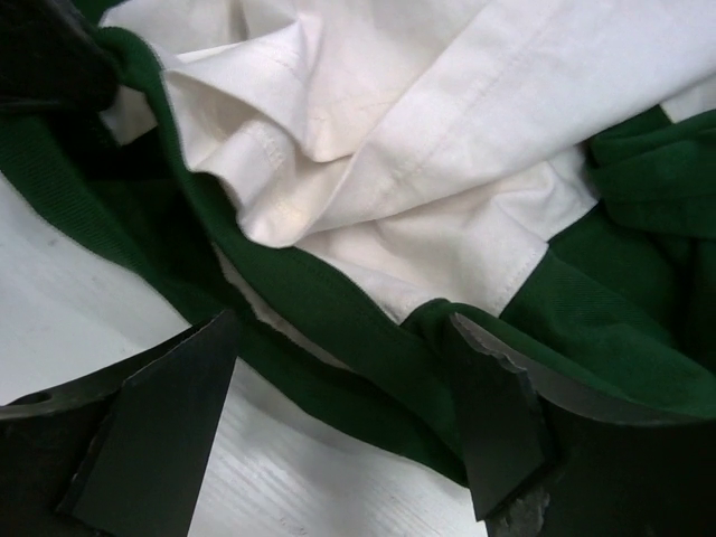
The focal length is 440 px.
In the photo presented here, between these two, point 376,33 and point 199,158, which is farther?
point 376,33

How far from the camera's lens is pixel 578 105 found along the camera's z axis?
17.8cm

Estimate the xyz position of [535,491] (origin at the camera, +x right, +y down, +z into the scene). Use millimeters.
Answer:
(32, 39, 78)

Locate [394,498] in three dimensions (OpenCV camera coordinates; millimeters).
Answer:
(15, 94, 184)

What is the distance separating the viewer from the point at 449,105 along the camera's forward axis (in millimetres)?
182

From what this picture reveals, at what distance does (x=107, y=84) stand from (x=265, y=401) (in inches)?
5.13

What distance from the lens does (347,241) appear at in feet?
0.652

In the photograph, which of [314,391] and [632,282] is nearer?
[314,391]

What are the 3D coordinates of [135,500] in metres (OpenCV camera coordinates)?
(-0.043, 0.043, 0.083)

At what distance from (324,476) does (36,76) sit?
0.168m

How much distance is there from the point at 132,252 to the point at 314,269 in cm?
7.1

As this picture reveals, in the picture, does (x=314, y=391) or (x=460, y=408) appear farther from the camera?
(x=314, y=391)

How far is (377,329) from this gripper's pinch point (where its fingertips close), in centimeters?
1.3

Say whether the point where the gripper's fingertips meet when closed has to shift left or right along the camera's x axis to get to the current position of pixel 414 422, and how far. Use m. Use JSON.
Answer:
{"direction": "right", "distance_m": 0.028}

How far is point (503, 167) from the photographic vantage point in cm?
18.1

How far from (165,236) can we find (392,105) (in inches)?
4.25

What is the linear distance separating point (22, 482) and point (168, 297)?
124 millimetres

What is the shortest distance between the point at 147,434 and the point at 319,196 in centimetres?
11.0

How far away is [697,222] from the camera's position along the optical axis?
0.177 metres

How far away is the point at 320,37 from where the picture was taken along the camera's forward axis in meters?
0.182

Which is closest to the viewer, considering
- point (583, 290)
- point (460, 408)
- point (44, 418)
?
point (44, 418)

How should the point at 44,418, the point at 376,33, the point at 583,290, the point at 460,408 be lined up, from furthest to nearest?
the point at 376,33, the point at 583,290, the point at 460,408, the point at 44,418

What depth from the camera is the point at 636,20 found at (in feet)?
0.596

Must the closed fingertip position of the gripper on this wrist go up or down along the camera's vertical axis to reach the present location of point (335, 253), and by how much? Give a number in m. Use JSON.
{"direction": "up", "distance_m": 0.026}

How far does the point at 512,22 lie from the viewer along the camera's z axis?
17.8 centimetres

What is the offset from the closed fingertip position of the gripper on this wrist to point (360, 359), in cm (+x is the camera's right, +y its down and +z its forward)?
(0.7, 1.3, 0.3)

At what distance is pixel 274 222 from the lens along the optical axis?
0.160 m
